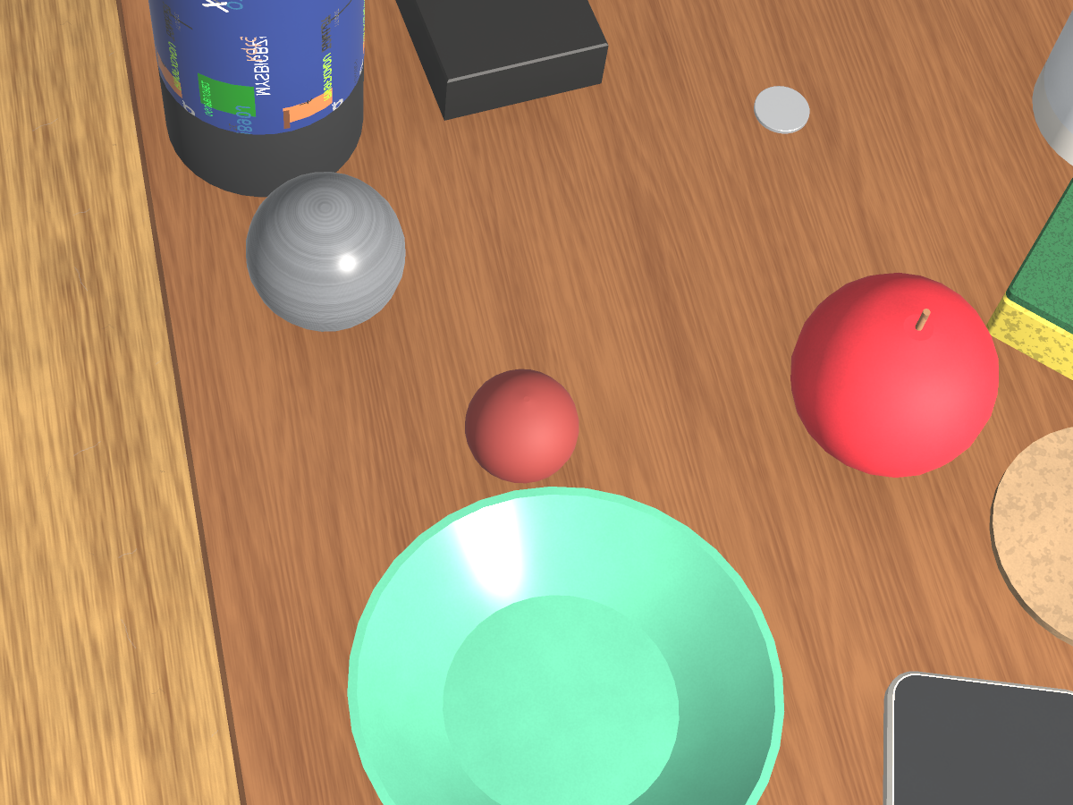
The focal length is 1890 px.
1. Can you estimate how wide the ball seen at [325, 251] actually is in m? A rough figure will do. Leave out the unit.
0.06
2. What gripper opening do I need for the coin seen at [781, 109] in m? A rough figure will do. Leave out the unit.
0.02
